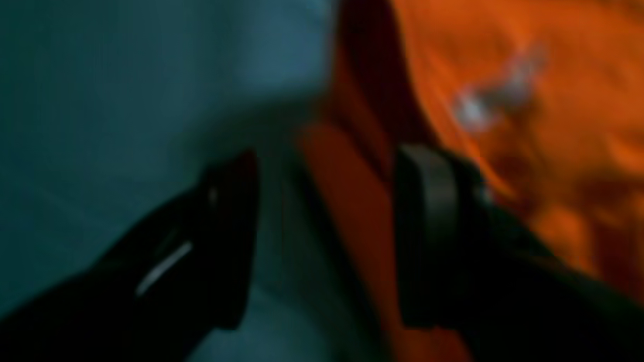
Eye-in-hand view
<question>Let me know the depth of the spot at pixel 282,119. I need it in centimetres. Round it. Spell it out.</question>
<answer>Nineteen centimetres.</answer>
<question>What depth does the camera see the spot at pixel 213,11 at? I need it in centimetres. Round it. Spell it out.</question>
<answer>Twenty-one centimetres.</answer>
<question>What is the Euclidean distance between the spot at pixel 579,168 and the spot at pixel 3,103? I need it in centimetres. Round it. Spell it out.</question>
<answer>Twenty-five centimetres.</answer>
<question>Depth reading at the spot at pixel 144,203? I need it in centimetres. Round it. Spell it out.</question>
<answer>Eighteen centimetres.</answer>
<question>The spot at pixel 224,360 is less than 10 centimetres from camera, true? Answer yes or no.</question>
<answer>No.</answer>
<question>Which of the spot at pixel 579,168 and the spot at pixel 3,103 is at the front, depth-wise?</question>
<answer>The spot at pixel 579,168.</answer>
